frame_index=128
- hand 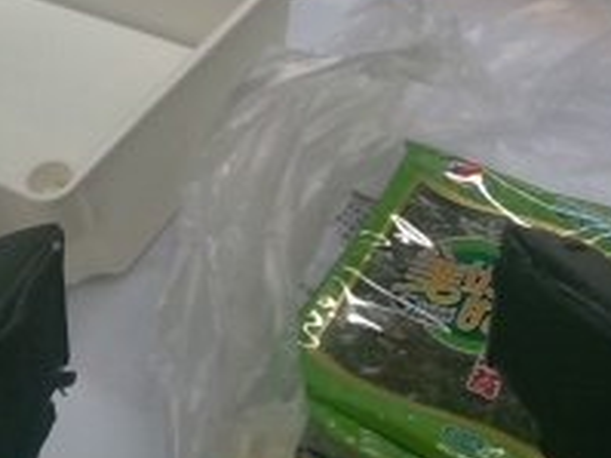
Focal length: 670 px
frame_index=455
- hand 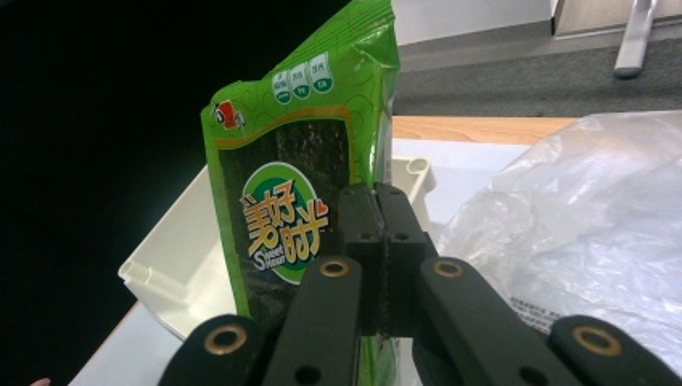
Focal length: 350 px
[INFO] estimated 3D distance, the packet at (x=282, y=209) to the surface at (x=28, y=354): 1228 millimeters.
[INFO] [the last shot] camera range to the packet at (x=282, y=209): 143 millimeters.
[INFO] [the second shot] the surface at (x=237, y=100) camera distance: 141 millimeters.
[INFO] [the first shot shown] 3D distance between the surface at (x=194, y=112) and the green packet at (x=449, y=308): 127 millimeters.
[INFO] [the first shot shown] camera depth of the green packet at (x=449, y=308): 258 millimeters.
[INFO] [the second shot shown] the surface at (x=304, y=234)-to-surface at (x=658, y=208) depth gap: 83 millimeters.
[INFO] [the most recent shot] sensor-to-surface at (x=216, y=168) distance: 161 millimeters.
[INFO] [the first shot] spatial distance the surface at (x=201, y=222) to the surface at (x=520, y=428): 125 millimeters.
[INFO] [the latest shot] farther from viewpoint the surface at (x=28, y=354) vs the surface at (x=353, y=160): The surface at (x=28, y=354).
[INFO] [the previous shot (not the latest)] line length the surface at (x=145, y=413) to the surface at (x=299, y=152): 117 millimeters.
